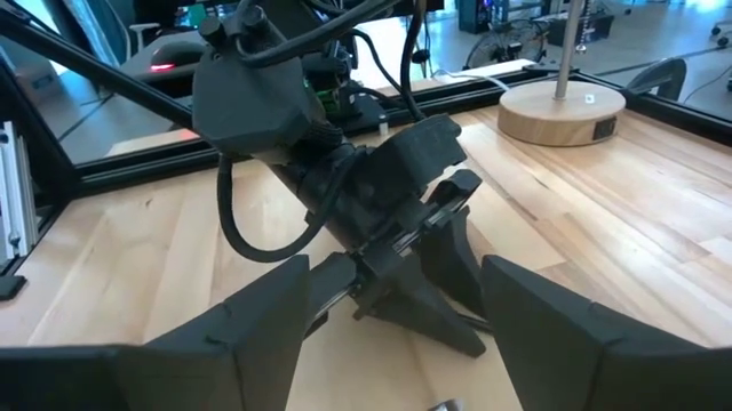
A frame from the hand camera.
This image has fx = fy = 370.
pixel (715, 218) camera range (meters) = 0.299
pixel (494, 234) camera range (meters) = 0.317
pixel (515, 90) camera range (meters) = 0.501
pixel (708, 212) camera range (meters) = 0.306
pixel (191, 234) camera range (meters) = 0.375
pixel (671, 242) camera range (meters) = 0.284
